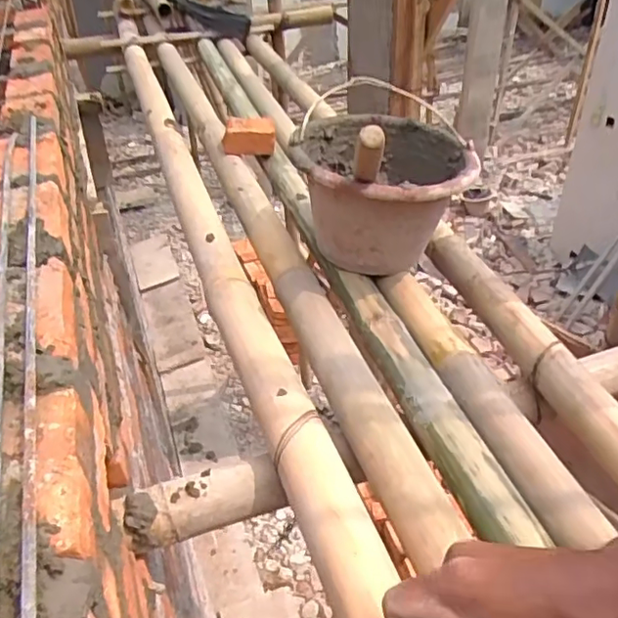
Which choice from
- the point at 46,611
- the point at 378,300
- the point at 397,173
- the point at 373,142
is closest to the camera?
the point at 46,611

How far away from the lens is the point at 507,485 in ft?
1.86

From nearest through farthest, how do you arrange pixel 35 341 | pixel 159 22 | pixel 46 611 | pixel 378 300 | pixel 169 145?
pixel 46 611, pixel 35 341, pixel 378 300, pixel 169 145, pixel 159 22

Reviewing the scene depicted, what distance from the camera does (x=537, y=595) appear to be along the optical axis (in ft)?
0.95

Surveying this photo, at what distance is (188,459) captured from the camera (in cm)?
281.4

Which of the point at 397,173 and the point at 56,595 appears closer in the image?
the point at 56,595

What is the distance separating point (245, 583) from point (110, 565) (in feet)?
7.15

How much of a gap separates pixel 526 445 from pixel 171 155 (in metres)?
0.82

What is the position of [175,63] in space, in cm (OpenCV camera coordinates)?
(-35.8, -66.0, 158.7)

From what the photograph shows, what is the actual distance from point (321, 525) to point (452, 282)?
0.46m

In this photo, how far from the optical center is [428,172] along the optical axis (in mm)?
853

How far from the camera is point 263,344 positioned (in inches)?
27.41

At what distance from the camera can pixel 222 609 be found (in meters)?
2.31

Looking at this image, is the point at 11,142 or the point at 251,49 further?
the point at 251,49

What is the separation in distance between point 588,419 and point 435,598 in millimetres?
413

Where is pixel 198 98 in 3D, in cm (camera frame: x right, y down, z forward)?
(-23.6, -45.1, 126.7)

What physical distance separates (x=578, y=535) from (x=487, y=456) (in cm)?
10.4

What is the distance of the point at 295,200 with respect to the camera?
38.17 inches

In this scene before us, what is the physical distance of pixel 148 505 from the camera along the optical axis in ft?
1.93

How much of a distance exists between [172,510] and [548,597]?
1.323 feet

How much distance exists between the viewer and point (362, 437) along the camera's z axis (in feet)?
1.97

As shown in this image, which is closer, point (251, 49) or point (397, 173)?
point (397, 173)

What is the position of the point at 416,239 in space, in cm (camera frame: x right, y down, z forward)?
(13.8, -9.0, 76.2)
